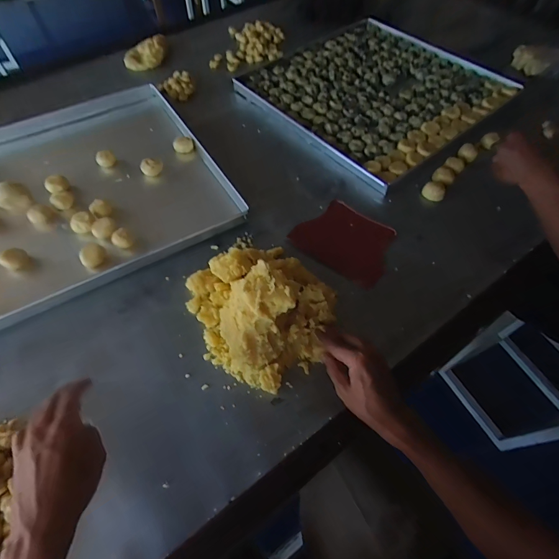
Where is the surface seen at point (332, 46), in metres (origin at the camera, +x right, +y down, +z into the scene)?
(0.148, -0.650, 0.974)

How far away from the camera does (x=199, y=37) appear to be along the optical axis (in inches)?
39.19

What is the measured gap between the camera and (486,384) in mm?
1314

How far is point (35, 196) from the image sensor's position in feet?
2.33

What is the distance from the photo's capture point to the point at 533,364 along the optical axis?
116.1 centimetres

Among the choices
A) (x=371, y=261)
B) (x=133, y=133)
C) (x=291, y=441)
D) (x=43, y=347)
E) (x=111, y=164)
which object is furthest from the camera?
(x=133, y=133)

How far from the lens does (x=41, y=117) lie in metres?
0.80

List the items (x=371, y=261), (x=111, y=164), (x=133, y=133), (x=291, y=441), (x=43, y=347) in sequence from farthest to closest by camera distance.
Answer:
(x=133, y=133) > (x=111, y=164) > (x=371, y=261) > (x=43, y=347) > (x=291, y=441)

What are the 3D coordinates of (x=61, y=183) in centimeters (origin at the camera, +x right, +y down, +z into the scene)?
(-41.9, -18.4, 66.4)

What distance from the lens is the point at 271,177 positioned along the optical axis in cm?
69.8

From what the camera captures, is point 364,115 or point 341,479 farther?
point 364,115

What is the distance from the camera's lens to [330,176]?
0.72 meters

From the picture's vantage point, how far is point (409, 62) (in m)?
0.93

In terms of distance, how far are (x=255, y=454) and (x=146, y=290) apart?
0.30m

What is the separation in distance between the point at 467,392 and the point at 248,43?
125.7 cm

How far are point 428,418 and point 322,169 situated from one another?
1.00 metres

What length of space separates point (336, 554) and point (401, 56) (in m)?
1.11

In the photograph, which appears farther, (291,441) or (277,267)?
(277,267)

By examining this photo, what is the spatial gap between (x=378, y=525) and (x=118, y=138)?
2.891ft

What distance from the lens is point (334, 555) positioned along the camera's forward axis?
488mm

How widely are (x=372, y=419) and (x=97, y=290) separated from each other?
44.6cm

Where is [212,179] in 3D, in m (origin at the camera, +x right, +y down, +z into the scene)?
(-0.135, -0.203, 0.703)

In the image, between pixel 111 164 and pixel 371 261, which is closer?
pixel 371 261
